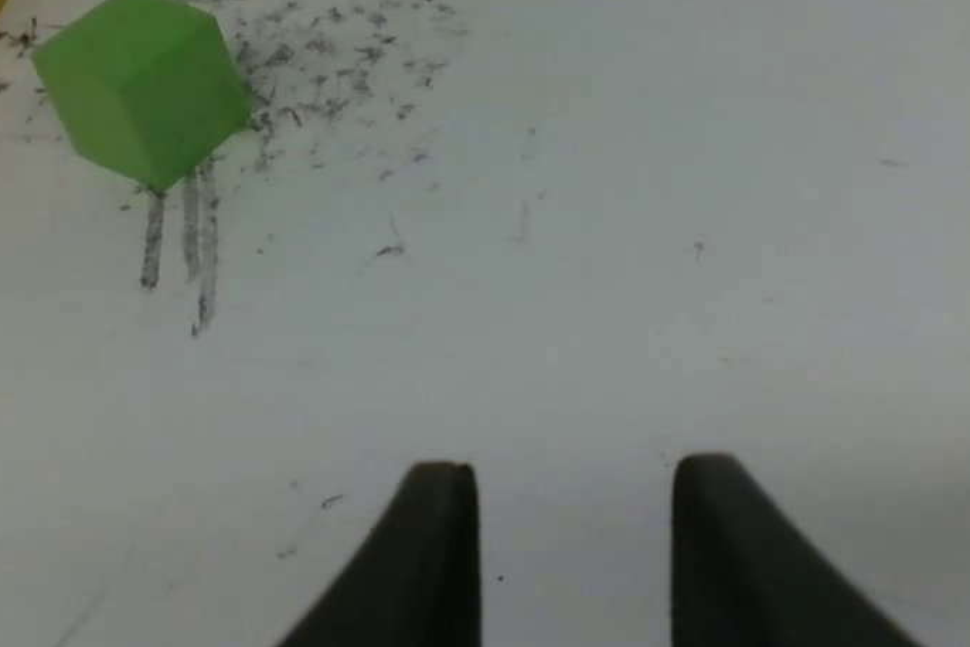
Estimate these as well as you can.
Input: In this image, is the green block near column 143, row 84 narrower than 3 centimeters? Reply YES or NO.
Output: NO
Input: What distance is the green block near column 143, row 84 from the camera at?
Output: About 317 millimeters
